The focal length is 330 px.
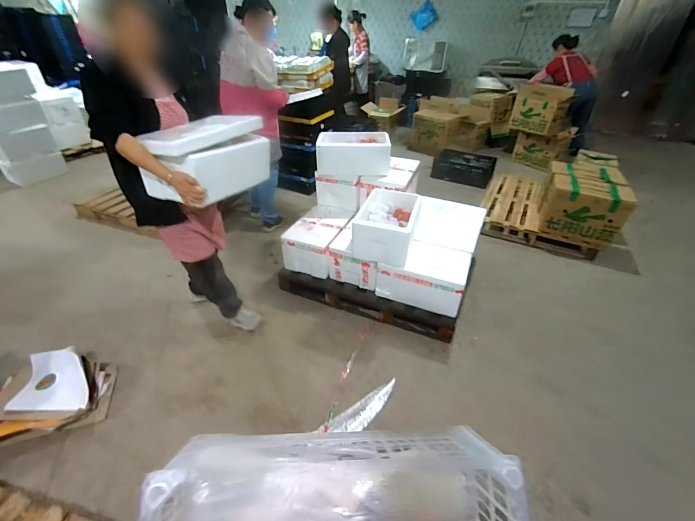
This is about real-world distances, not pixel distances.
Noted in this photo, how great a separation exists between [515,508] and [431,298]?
1425 mm

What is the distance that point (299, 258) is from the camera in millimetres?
2006

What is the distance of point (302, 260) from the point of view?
6.587 feet

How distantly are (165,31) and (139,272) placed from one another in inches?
63.81

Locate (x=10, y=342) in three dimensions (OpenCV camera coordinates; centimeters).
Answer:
(-175.4, 42.9, 172.5)

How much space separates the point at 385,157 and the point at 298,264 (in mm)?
829

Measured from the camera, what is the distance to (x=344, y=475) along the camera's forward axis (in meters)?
0.337

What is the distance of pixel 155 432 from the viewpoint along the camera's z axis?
1.490m

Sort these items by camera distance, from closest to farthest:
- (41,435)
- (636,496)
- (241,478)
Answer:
(241,478) → (636,496) → (41,435)

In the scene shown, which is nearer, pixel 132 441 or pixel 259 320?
pixel 132 441

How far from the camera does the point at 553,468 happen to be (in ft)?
4.346

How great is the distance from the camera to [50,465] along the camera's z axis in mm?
1342

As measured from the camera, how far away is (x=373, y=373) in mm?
1794

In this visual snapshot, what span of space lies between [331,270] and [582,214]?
5.336 ft

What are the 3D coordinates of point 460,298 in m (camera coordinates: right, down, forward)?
(0.575, 0.195, 1.685)

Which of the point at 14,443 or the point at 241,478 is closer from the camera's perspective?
the point at 241,478

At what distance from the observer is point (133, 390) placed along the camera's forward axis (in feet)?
5.248

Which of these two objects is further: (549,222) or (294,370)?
(549,222)

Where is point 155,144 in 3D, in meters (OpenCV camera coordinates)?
(-0.682, -0.414, 1.178)

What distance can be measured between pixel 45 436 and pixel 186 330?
2.302 ft

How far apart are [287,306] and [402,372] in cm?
74.8

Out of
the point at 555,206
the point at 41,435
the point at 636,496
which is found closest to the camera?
the point at 636,496

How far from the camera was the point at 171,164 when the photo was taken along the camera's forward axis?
4.023ft
